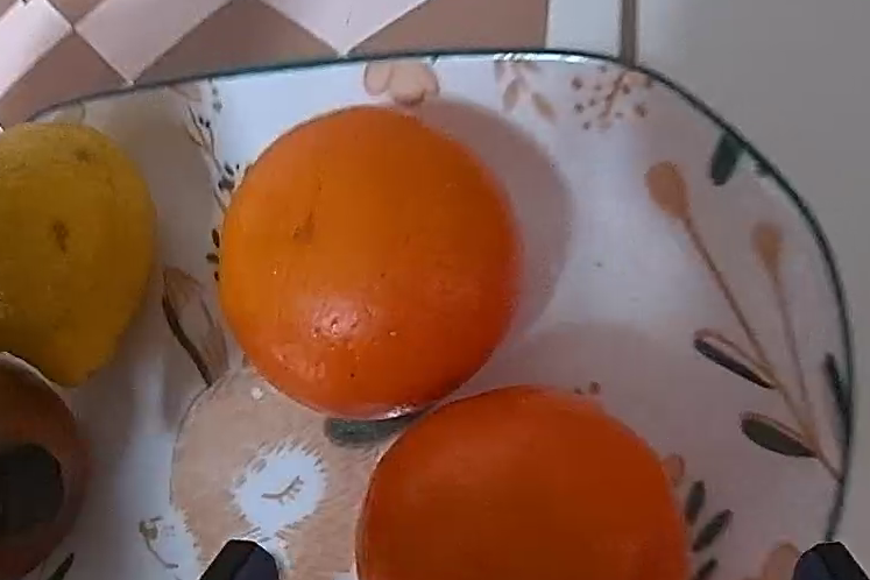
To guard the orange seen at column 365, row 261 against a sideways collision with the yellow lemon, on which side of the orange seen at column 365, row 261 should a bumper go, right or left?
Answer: left
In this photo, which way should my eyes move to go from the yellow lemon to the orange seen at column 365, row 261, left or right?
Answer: right
